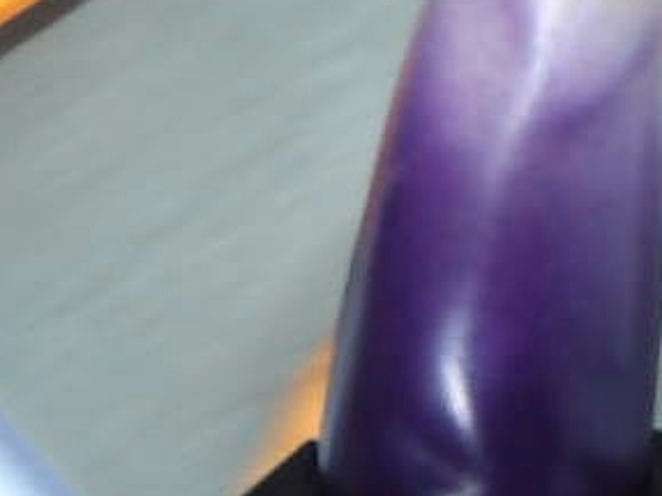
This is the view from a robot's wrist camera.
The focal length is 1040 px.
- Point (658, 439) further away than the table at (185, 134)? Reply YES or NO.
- NO
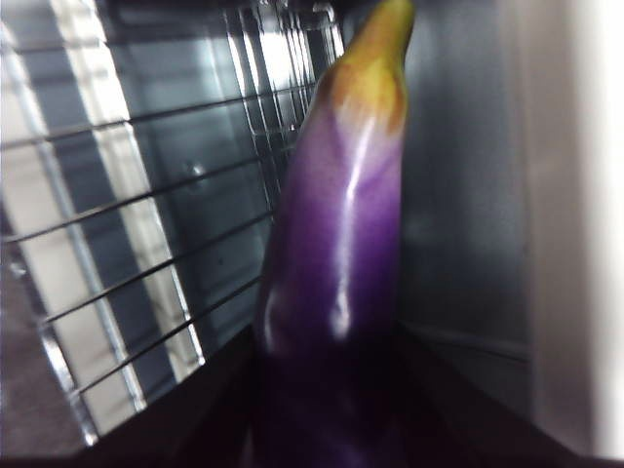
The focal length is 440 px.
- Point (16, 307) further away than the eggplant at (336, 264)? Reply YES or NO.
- YES
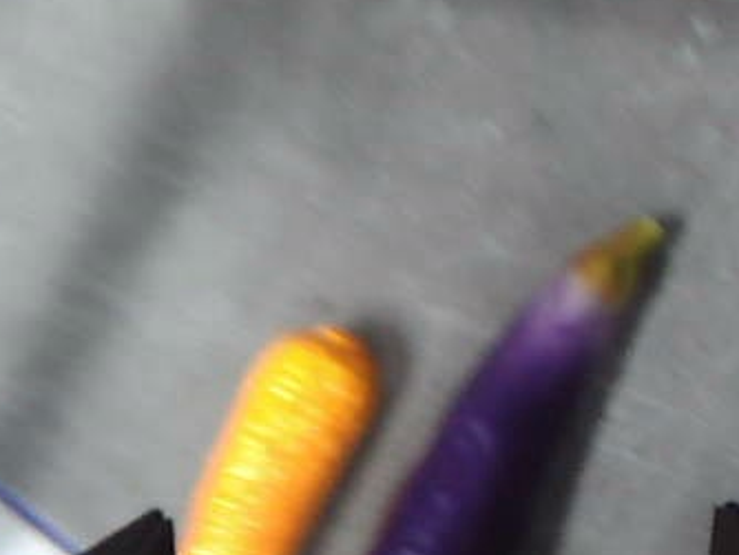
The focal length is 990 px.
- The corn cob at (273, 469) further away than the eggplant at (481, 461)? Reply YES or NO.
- YES
